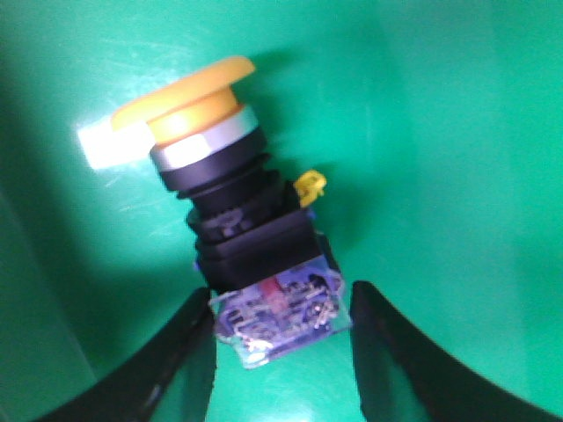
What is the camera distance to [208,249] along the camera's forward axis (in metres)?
0.104

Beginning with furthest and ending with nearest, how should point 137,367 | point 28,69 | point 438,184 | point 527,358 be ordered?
point 527,358 → point 438,184 → point 28,69 → point 137,367

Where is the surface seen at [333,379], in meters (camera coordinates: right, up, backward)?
(0.009, -0.029, -0.072)

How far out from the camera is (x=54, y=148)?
129 mm

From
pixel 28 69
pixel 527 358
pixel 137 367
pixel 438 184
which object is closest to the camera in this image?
pixel 137 367

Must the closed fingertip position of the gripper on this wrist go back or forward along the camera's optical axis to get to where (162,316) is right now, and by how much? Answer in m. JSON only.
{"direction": "forward", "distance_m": 0.029}

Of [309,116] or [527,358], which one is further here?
[527,358]

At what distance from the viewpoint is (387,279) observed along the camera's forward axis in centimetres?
15.1

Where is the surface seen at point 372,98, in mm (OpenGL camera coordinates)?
(29, 32, -135)

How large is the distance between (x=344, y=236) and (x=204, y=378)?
0.214ft

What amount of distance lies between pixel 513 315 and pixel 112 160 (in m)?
0.149

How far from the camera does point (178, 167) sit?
9.9 centimetres

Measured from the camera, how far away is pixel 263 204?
0.339ft

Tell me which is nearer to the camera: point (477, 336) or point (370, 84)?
point (370, 84)

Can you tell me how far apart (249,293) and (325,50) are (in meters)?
0.074

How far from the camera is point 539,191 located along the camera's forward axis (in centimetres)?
14.8

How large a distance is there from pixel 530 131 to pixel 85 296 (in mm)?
154

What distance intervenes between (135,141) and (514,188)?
12.4cm

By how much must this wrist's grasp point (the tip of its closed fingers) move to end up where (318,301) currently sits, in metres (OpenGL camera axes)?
(0.007, 0.007, 0.009)

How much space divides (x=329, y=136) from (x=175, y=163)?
5.6cm

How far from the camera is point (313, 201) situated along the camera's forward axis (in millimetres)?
141

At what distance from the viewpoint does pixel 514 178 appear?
146mm

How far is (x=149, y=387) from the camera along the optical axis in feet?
0.236

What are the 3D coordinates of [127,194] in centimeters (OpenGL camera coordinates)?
(-4.7, 0.2, -13.4)

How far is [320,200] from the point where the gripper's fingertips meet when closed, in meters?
0.042

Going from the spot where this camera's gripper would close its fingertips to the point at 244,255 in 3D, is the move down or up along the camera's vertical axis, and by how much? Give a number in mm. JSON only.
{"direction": "up", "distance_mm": 19}

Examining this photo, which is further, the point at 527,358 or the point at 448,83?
the point at 527,358
